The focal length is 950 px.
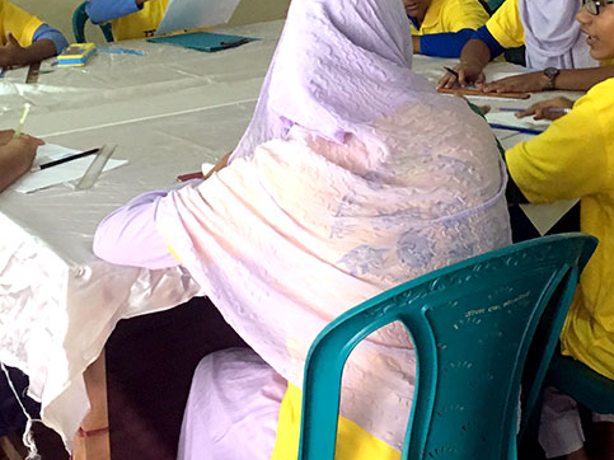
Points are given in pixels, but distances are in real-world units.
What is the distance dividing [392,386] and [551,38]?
5.10 feet

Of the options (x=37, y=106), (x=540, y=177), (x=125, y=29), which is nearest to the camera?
(x=540, y=177)

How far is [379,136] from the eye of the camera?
1183 mm

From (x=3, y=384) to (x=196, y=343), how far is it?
0.95 metres

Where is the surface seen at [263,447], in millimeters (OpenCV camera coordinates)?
(-57, 292, 1299)

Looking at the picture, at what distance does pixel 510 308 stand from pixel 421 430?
0.18m

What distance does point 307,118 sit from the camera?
1187mm

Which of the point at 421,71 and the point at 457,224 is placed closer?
the point at 457,224

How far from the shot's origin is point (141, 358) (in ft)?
8.06

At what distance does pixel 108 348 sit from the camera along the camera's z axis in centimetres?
246

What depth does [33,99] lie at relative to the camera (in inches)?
84.8

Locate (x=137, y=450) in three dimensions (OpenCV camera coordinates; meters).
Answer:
(-0.37, 0.48, 2.11)

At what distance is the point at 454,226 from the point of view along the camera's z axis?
1206 millimetres

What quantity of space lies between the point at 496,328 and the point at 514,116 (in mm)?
1001

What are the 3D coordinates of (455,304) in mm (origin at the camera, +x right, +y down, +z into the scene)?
(165, 82, 1054)

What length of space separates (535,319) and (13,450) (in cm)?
115

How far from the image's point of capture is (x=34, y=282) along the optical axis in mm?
1372

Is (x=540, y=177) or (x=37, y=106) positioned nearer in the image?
(x=540, y=177)

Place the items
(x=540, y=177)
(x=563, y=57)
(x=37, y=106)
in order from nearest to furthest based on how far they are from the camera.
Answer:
(x=540, y=177) < (x=37, y=106) < (x=563, y=57)

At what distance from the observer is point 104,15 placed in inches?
115

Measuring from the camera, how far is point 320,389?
3.55 feet

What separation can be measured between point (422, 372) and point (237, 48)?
5.75 feet

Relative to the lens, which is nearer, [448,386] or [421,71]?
[448,386]
